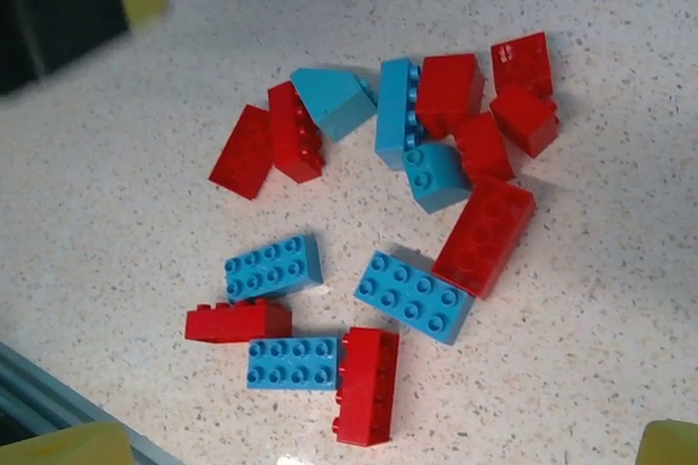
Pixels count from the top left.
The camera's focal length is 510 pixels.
Measured across, the blue brick located at column 421, row 300 comes to 3.0 cm.
The object referred to as the blue brick located at column 421, row 300 is roughly 6.6 cm long.
Width-wise, the red lego located at column 499, row 208 comes in at 3.4 cm.
Measured end to end, the red lego located at column 499, row 208 is approximately 6.2 cm.
Measured in 3D, the distance from the blue brick located at column 421, row 300 to the red lego located at column 499, row 208 is 6.7 cm.
